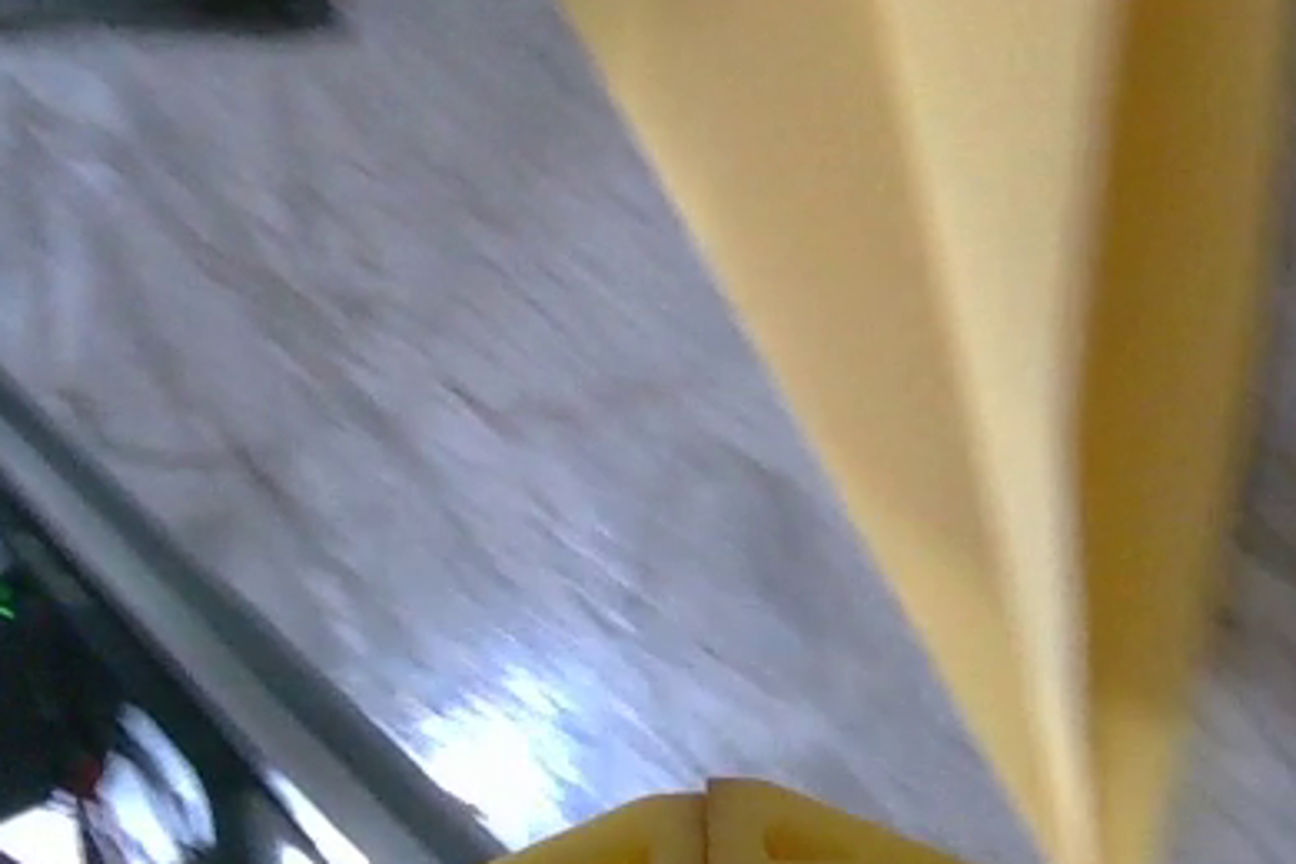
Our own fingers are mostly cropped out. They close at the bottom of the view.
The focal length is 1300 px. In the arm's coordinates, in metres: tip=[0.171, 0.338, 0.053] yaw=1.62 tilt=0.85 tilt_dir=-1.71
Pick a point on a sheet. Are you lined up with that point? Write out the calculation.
Sheet: at (1055, 400)
Spot straight below the gripper: (1010, 671)
Gap right in the image: about 0.004 m
Gap up in the image: about 0.027 m
Image right, in the arm's axes = (cos(yaw), sin(yaw)) = (cos(1.62), sin(1.62)) = (-0.049, 0.999)
Image up, in the arm's axes = (-sin(yaw), cos(yaw)) = (-0.999, -0.049)
Move = gap right * image right + gap up * image up = 0.004 * (-0.049, 0.999) + 0.027 * (-0.999, -0.049) = (-0.027, 0.003) m
New position = tip + move = (0.171, 0.338) + (-0.027, 0.003) = (0.144, 0.341) m
Distance to move = sqrt((-0.027)^2 + 0.003^2) = 0.027 m
Lined up (within 0.02 m)? 0.027 >= 0.02, so no
